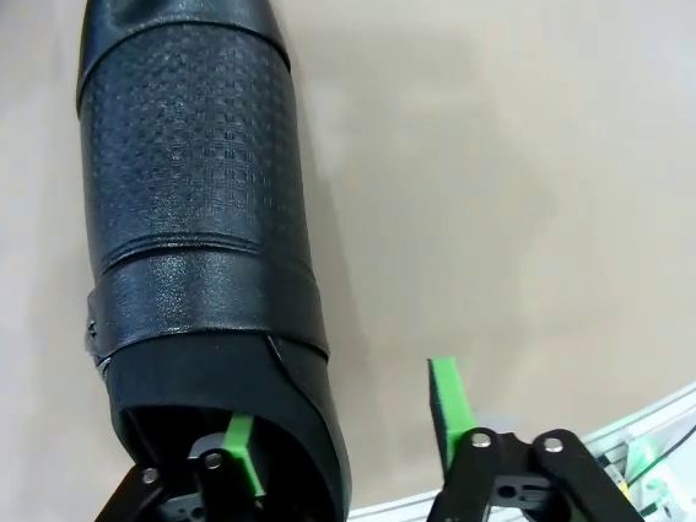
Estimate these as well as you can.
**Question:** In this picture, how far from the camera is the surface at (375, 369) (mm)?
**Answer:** 213

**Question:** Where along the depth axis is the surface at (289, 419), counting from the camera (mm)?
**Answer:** 107

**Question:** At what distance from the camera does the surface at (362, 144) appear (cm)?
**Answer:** 17.8

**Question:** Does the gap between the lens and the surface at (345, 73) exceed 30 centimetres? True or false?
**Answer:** False.

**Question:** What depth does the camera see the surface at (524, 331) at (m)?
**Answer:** 0.211

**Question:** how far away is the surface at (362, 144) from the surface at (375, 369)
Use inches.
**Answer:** 4.2

